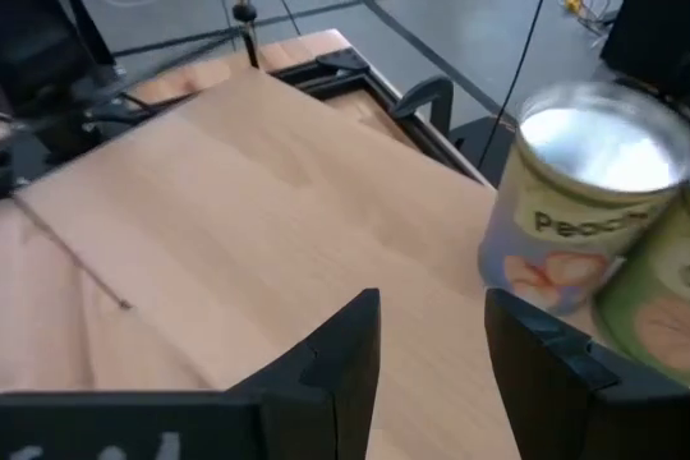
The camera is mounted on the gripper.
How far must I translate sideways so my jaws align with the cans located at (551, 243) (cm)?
5.2 cm to the right
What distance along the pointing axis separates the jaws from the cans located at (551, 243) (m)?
0.063 m
